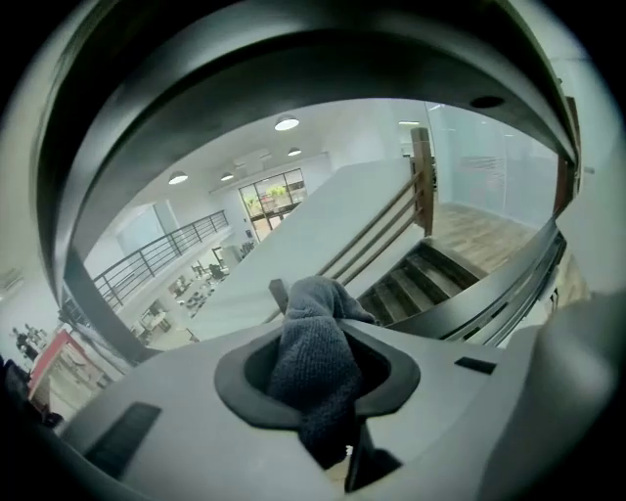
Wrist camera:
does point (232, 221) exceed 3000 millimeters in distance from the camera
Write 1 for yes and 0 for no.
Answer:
1
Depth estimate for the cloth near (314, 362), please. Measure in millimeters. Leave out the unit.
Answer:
71
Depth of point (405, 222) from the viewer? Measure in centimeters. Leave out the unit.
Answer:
150.7
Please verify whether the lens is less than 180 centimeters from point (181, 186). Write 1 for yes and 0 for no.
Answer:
0
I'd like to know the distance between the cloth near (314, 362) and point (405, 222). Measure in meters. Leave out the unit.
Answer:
1.811
